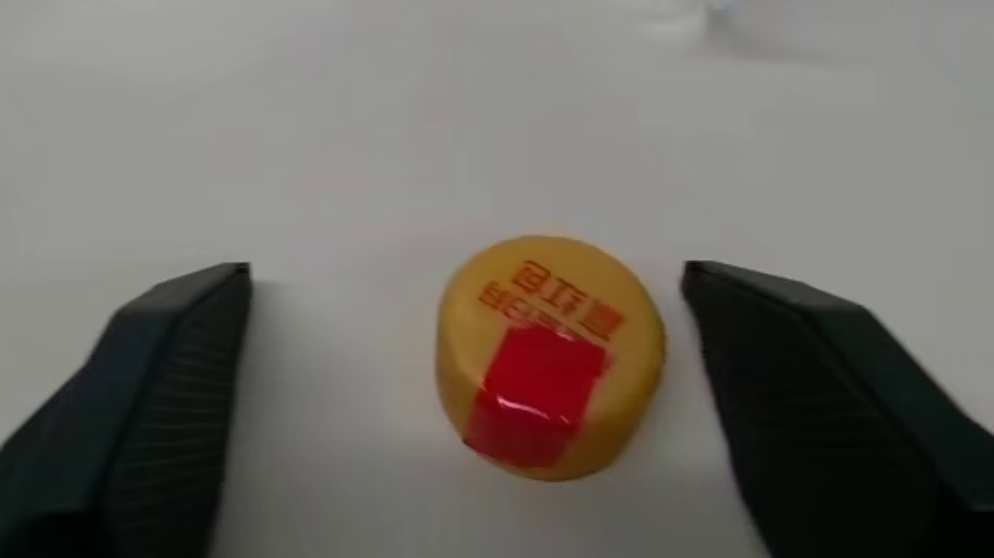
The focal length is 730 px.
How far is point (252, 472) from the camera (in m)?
0.091
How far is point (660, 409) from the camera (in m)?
0.098
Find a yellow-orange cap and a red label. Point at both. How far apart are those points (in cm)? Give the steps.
Yellow-orange cap: at (553, 335), depth ~ 8.8 cm
Red label: at (544, 374), depth ~ 8.5 cm
Difference in the image plane ~ 0.4 cm
Depth difference = 8.8 - 8.5 = 0.3 cm
Distance = sqrt(difference in the image plane**2 + depth difference**2) = sqrt(0.4**2 + 0.3**2) = 0.5 cm
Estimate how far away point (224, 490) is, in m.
0.089
